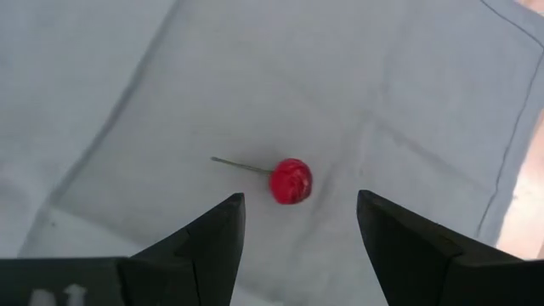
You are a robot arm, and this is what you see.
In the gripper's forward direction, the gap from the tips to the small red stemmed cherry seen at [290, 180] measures 1.1 in.
